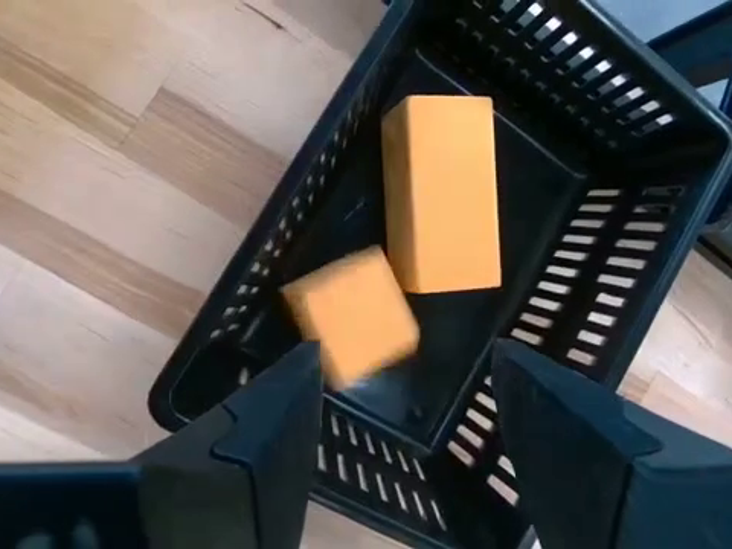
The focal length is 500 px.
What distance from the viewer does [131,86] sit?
0.529 ft

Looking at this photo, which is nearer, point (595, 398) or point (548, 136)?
point (595, 398)

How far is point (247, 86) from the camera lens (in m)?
0.169

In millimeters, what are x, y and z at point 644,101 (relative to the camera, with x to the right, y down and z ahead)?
(88, -55, 155)

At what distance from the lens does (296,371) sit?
0.088m

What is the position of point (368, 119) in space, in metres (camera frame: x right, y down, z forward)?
(0.001, -0.055, 0.177)

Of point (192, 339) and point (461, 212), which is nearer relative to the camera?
point (192, 339)

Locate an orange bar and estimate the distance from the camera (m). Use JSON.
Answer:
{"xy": [441, 192], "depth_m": 0.153}

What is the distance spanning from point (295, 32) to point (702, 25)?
172 millimetres

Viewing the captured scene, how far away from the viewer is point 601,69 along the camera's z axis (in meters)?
0.154

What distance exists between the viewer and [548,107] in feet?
0.588

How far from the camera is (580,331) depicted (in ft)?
0.531

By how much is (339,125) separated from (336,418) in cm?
9.6

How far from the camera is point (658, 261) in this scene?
0.150m

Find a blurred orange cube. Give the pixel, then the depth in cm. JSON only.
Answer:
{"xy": [356, 311], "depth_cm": 15.2}

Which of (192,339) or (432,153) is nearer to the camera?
(192,339)

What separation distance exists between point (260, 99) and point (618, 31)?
11.3 centimetres

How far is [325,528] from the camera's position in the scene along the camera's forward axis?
0.184 m

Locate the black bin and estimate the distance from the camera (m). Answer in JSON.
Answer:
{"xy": [586, 261], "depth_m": 0.176}

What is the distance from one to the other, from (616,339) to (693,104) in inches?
2.94
